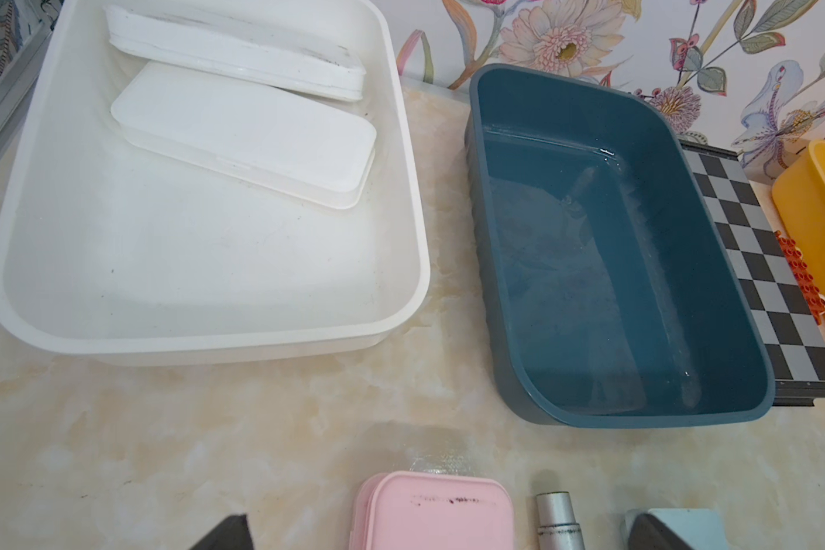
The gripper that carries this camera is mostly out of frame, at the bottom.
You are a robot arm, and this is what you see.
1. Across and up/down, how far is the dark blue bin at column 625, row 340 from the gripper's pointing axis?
You'd move 18.1 cm right and 10.8 cm down.
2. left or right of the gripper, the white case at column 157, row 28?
The white case at column 157, row 28? left.
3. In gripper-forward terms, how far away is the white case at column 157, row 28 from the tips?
31.1 cm.
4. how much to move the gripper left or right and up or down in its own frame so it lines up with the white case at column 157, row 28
It's 22.5 cm left and 13.8 cm up.
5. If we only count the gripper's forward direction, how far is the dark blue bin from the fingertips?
I'd say 27.4 cm.
